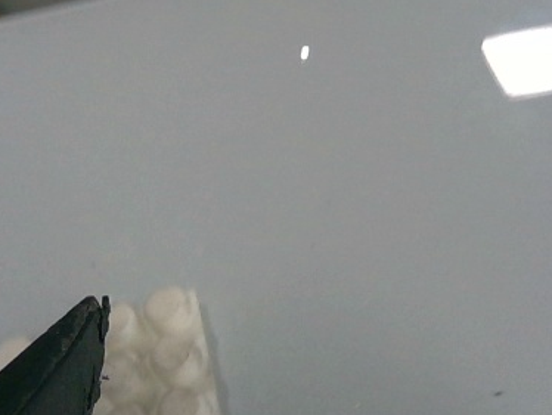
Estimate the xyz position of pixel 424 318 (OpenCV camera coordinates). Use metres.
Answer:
(0.089, 0.066, 0.359)

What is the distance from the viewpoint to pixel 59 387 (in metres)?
0.084

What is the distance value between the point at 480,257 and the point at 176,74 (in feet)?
1.068

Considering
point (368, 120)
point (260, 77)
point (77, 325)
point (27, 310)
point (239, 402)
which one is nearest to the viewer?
point (77, 325)

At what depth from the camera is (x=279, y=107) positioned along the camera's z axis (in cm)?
49.9

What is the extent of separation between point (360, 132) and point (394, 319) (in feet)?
0.535

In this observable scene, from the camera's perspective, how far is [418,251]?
1.274 feet

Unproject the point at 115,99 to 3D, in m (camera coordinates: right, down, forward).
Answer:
(-0.150, -0.101, 0.546)

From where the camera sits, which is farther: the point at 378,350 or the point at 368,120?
the point at 368,120

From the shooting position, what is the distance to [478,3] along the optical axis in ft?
1.762

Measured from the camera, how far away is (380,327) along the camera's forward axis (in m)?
0.361

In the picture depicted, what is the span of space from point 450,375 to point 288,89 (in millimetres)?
279

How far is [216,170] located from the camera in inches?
18.34

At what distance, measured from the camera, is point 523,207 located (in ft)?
1.295

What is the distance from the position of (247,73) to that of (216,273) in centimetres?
21.3

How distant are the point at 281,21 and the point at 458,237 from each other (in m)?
0.299

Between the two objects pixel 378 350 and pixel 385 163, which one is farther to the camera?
pixel 385 163

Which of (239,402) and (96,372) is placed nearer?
(96,372)

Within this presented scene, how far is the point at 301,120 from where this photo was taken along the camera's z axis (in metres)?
0.484

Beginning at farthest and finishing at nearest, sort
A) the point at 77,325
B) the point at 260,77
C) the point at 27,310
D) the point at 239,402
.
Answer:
the point at 260,77 > the point at 27,310 > the point at 239,402 > the point at 77,325

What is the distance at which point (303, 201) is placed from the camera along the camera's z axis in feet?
1.415

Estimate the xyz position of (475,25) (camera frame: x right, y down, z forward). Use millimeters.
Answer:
(180, -163, 519)

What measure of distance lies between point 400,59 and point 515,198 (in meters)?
0.173
